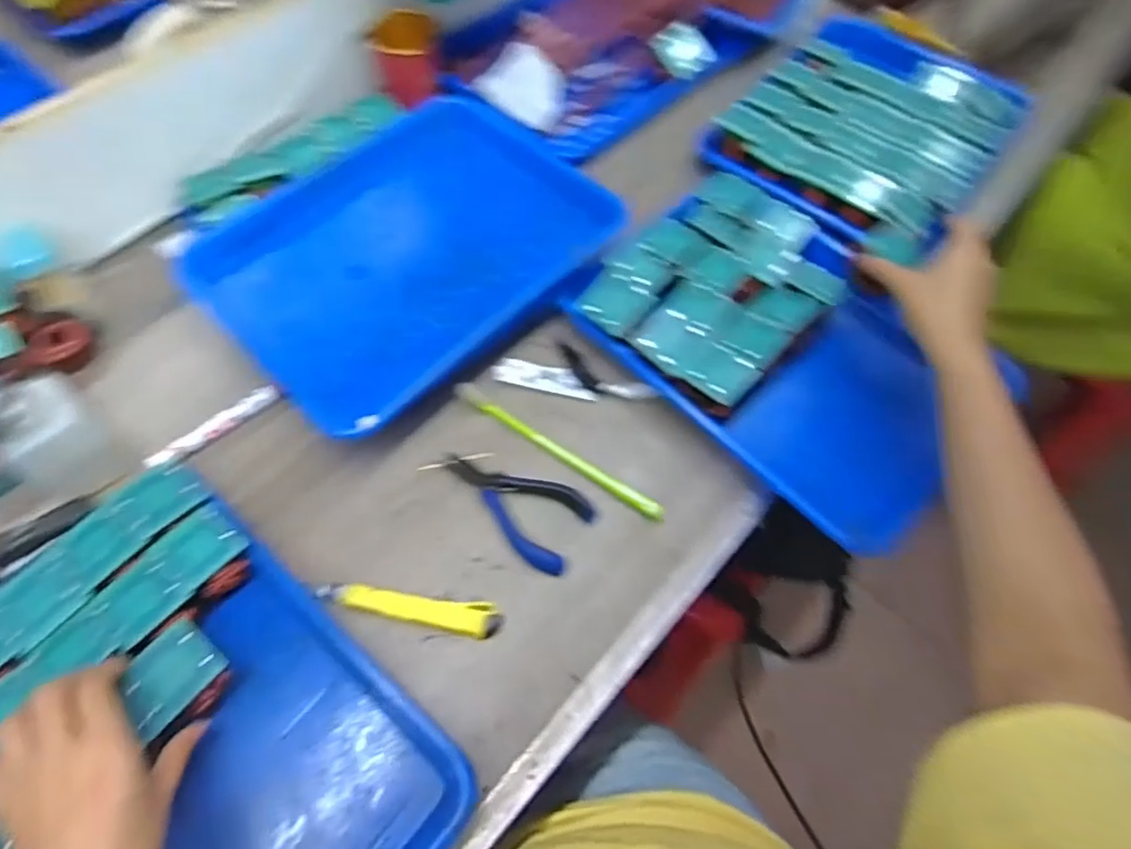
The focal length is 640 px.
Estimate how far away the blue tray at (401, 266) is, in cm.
56.5
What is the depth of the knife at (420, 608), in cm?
45.0
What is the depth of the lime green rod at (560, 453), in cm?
50.5
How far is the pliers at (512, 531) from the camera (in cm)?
49.0
